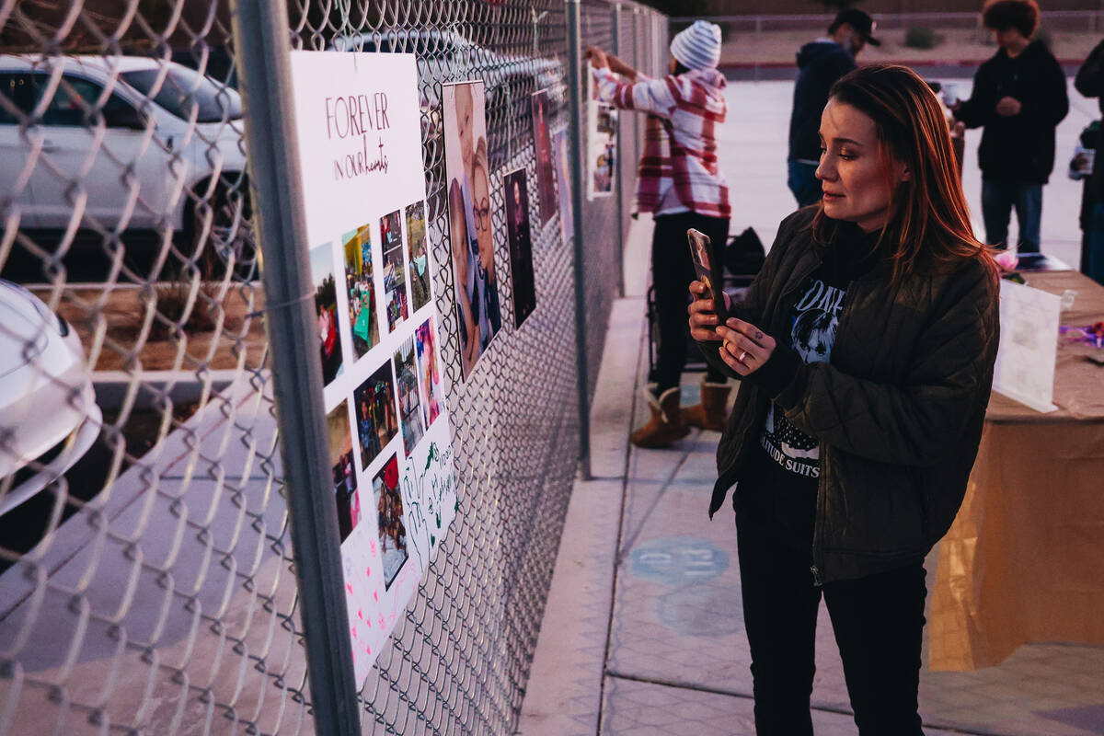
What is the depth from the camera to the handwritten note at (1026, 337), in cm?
283.2
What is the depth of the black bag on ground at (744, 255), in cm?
548.4
